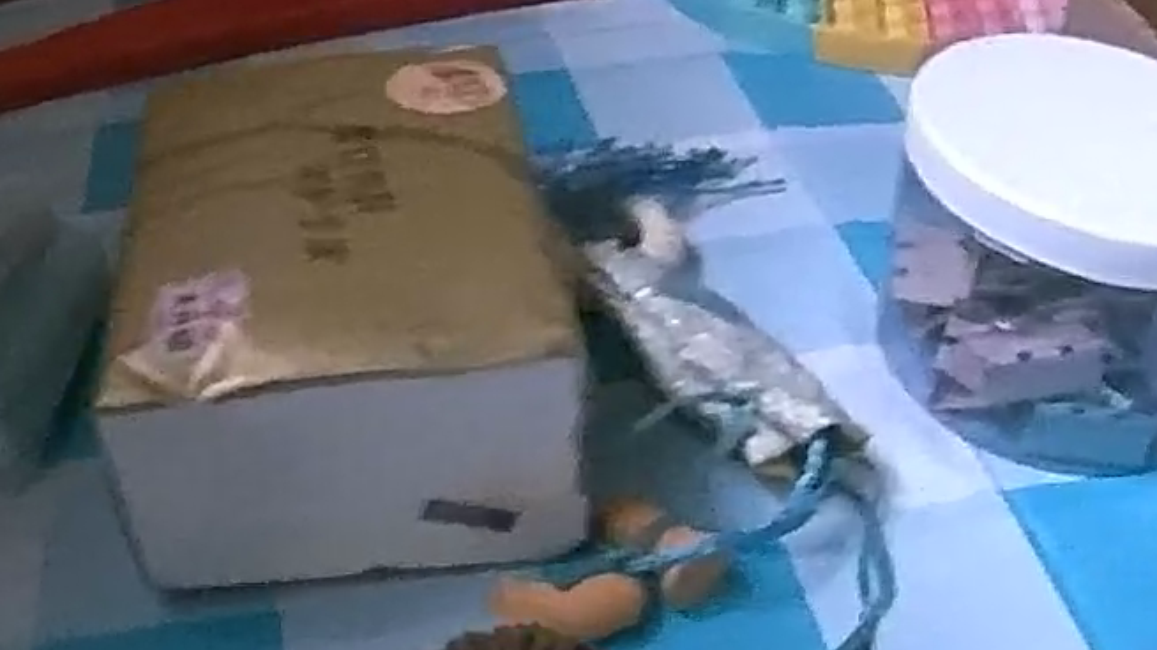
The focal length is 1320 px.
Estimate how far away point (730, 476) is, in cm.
29.7
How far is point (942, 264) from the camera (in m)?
0.291
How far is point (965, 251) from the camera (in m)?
0.280
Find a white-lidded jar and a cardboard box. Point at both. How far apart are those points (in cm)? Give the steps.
White-lidded jar: pixel (1087, 202), depth ≈ 26.0 cm
Cardboard box: pixel (341, 378), depth ≈ 24.0 cm
Gap across the image ≈ 15.9 cm
Depth gap = 26.0 − 24.0 = 2.0 cm
Total distance = √(gap across the image² + depth gap²) = √(15.9² + 2.0²) = 16.0 cm
